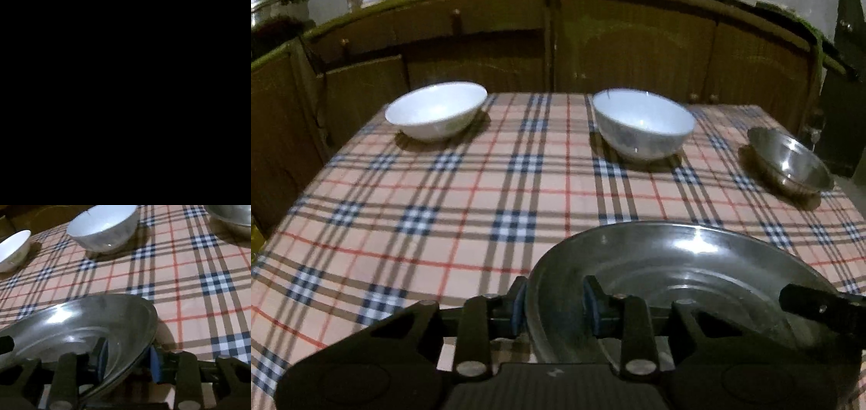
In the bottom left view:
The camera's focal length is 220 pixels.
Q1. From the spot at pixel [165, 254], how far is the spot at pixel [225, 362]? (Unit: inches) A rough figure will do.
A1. Approximately 10 inches

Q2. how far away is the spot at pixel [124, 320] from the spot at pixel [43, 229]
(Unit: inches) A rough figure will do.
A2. Approximately 28 inches

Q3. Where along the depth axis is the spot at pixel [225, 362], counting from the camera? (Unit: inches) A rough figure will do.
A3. Approximately 3 inches

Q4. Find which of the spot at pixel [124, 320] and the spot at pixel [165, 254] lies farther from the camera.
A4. The spot at pixel [165, 254]

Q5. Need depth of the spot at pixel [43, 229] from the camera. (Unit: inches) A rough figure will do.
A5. Approximately 30 inches

